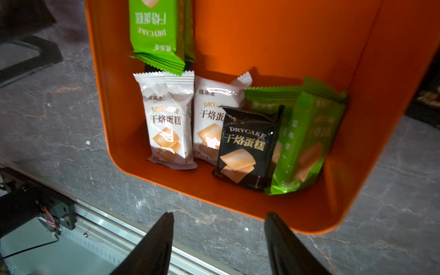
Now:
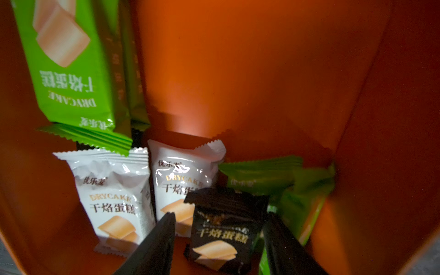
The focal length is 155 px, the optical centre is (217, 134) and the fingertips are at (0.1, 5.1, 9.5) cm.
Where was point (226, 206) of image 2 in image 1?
[250, 111]
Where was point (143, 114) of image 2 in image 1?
[192, 52]
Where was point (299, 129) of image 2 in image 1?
[314, 63]
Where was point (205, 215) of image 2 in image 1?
[232, 117]
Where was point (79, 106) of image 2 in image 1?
[155, 36]
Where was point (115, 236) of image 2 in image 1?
[164, 146]
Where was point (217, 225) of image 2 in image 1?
[241, 127]
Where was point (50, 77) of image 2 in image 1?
[140, 17]
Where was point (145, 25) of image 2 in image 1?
out of view
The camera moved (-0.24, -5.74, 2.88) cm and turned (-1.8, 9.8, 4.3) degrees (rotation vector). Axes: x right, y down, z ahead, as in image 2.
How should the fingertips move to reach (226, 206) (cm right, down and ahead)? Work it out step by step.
Same point in image 1: (250, 111)
Lens distortion: small
With the camera's turn undone = (250, 111) rotated by (1.8, -9.8, -4.3) degrees = (221, 105)
Parallax in y = 105 - 206 = -101 px
Pixels from centre = 105 - 134 = -29 px
Depth = (focal length × move down - pixels from centre × move ahead) / parallax = (155 × (-5.74) - (-29) × 2.88) / (-101) = (-889.7 - (-83.52)) / (-101) = -806.18 / (-101) = 8.0 cm
Right of the camera ≈ 0.5 cm
Down from the camera ≈ 3.4 cm
Offset = (right, down, depth) - fingertips = (0.5, 3.4, 8.0) - (0.1, 5.1, 9.5) = (0.4, -1.7, -1.5) cm
Between the fingers? no
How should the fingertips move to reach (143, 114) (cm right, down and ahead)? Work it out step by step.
Same point in image 1: (192, 52)
Lens distortion: small
With the camera's turn undone = (192, 52) rotated by (1.8, -9.8, -4.3) degrees = (156, 45)
Parallax in y = 45 - 114 = -69 px
Pixels from centre = 45 - 134 = -89 px
Depth = (focal length × move down - pixels from centre × move ahead) / parallax = (155 × (-5.74) - (-89) × 2.88) / (-69) = (-889.7 - (-256.32)) / (-69) = -633.38 / (-69) = 9.2 cm
Right of the camera = (x - centre x) × depth / focal length = (143 - 217) × 9.2 / 155 = -4.4 cm
Down from the camera = (y - centre y) × depth / focal length = (114 - 134) × 9.2 / 155 = -1.2 cm
Offset = (right, down, depth) - fingertips = (-4.4, -1.2, 9.2) - (0.1, 5.1, 9.5) = (-4.5, -6.3, -0.3) cm
Between the fingers? no
